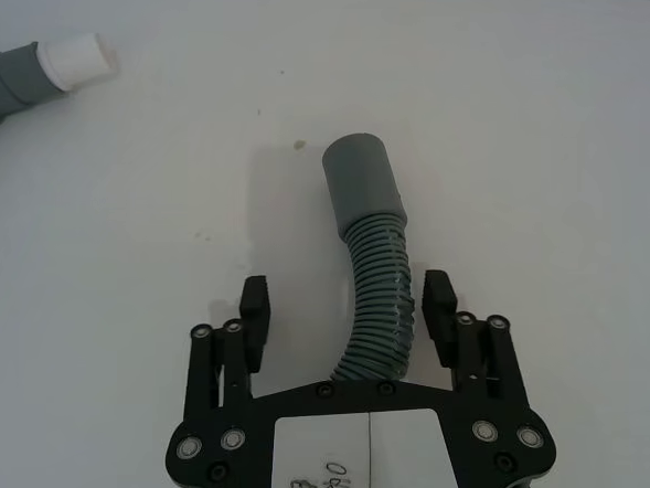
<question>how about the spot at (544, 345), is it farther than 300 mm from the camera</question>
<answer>No</answer>
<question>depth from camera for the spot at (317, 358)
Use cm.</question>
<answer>16.6 cm</answer>
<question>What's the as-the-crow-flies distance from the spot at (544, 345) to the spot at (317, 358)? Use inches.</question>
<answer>3.4 in</answer>
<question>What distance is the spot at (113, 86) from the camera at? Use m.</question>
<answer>0.220 m</answer>
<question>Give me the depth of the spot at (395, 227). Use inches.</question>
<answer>5.8 in</answer>
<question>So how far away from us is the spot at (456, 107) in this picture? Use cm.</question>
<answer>20.7 cm</answer>
